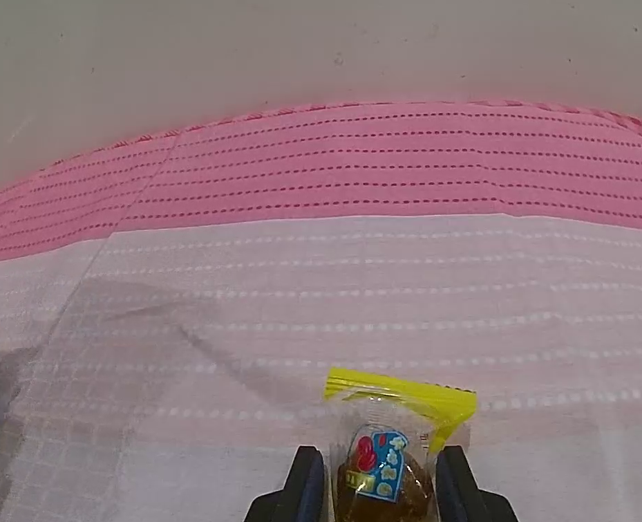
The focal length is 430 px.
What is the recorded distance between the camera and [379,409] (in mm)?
124

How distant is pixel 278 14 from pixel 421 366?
0.317m

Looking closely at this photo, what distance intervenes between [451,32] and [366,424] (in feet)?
1.103

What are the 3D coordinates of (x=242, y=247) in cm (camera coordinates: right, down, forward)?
(-4.2, -0.8, 23.1)

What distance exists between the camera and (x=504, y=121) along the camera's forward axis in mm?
315

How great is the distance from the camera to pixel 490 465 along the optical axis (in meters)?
0.120

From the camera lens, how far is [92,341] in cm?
19.3

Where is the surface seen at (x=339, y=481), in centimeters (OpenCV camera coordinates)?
(0.4, 6.0, 10.7)

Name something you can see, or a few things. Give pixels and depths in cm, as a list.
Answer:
- yellow-ended snack (387, 498): 9.9 cm
- pale pink tablecloth (587, 367): 14.5 cm

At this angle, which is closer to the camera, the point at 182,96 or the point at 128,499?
the point at 128,499

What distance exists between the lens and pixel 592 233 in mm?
216

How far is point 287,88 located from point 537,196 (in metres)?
0.233

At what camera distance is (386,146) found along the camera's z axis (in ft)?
0.983

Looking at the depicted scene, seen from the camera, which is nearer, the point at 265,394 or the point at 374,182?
the point at 265,394

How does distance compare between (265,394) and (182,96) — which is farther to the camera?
(182,96)

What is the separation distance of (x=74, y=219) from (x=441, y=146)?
285 millimetres

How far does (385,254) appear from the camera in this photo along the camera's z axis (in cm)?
21.2

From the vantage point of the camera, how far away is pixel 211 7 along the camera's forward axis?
0.322 meters
